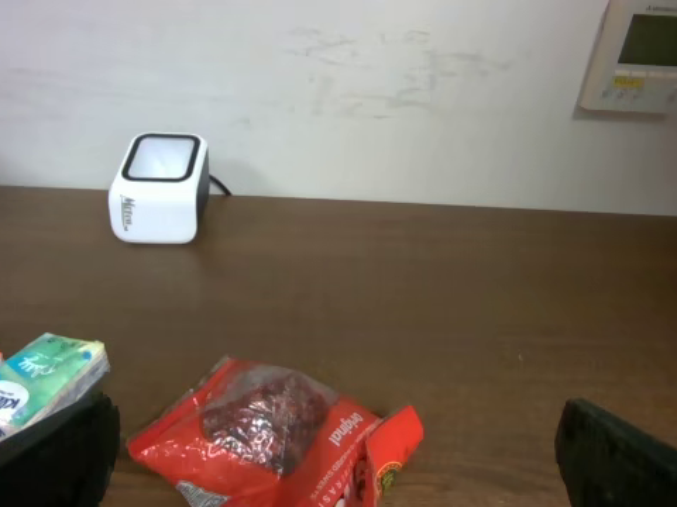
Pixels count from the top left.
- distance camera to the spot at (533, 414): 31.9 centimetres
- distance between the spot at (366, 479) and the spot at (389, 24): 47.9 centimetres
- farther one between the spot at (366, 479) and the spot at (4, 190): the spot at (4, 190)
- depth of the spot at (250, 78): 55.2 centimetres
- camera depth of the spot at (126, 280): 43.2 centimetres
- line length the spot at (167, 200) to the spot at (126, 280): 9.3 centimetres
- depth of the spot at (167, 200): 47.1 centimetres
